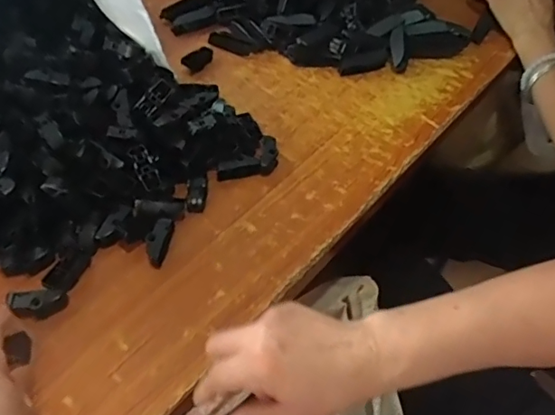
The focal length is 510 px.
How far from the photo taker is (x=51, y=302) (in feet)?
1.424

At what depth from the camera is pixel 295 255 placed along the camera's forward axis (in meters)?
0.485

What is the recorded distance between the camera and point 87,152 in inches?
19.16

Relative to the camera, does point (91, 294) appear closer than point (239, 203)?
Yes

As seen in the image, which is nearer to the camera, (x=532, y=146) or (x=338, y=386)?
(x=338, y=386)

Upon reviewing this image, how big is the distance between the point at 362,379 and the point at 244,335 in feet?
0.283

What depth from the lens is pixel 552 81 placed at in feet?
2.046

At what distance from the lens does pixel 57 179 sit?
1.548ft

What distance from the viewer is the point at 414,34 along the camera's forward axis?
67.9cm

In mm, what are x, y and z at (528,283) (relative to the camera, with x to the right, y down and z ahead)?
(173, 53, 354)

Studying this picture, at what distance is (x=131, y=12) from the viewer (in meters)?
0.534

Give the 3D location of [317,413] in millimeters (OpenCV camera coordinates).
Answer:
(27, 139, 345)

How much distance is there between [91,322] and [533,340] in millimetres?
340

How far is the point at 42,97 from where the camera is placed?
1.700 ft

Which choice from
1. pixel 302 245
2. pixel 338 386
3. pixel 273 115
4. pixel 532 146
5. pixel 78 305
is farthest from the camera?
pixel 532 146

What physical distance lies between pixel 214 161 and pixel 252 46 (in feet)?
0.712

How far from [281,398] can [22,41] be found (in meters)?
0.471

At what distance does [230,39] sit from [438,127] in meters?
0.291

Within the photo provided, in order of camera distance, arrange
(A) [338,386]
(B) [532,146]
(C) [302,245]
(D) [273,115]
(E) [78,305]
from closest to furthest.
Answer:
(A) [338,386], (E) [78,305], (C) [302,245], (D) [273,115], (B) [532,146]

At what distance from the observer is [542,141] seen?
682 mm

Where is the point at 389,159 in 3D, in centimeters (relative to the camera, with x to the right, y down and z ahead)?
(12.3, -5.3, 56.7)

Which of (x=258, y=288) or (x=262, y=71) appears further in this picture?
(x=262, y=71)

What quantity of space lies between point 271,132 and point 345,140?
84 mm
